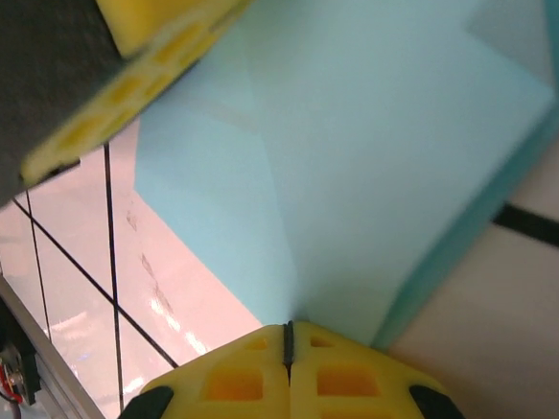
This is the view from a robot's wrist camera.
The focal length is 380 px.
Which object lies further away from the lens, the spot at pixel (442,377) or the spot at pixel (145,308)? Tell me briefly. Looks like the spot at pixel (145,308).
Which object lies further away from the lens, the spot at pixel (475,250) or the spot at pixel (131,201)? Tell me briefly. Looks like the spot at pixel (131,201).
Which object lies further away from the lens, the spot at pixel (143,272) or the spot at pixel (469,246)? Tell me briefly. Looks like the spot at pixel (143,272).
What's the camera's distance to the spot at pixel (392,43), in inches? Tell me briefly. 2.5 inches.
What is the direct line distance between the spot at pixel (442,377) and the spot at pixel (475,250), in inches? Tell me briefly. approx 1.1 inches
